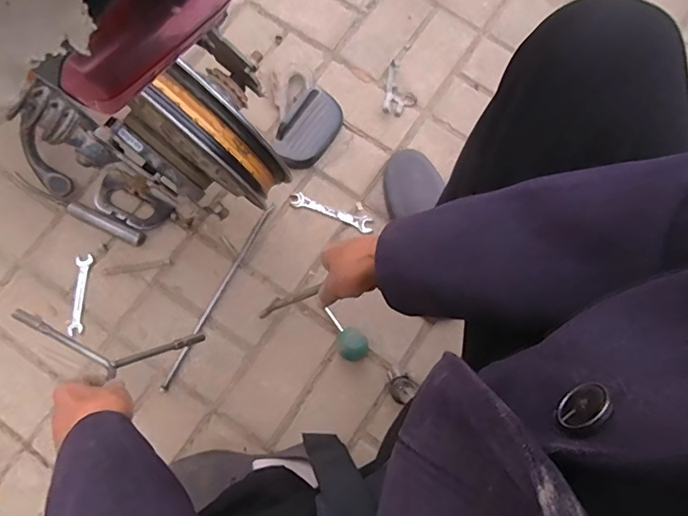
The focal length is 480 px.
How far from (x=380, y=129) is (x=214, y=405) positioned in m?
0.540

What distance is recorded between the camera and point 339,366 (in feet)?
2.552

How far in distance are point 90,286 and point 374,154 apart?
20.78 inches

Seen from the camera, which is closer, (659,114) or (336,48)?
(659,114)

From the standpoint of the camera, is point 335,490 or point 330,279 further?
point 330,279

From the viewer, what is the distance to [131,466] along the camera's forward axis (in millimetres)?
361

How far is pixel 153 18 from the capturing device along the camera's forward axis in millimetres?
187

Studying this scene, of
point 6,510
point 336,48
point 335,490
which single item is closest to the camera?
point 335,490

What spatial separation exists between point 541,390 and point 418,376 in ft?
1.936

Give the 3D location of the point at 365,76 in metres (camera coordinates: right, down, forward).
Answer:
(0.039, -0.334, 0.872)

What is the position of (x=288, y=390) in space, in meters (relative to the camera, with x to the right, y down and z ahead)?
(-0.089, 0.208, 0.775)

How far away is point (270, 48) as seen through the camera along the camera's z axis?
34.89 inches

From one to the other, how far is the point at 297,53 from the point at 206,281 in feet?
1.472

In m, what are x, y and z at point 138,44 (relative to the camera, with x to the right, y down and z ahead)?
(-0.082, -0.085, 0.188)

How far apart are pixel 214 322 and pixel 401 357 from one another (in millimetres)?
307

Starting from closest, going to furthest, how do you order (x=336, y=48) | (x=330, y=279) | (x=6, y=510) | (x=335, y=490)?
(x=335, y=490)
(x=330, y=279)
(x=6, y=510)
(x=336, y=48)

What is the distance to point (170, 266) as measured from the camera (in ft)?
2.629

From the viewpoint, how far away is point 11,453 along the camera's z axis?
747 millimetres

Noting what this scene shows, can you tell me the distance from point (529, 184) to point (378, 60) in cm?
59.9

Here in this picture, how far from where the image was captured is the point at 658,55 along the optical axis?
1.218ft

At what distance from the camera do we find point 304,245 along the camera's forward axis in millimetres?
807

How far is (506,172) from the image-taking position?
49.9 centimetres
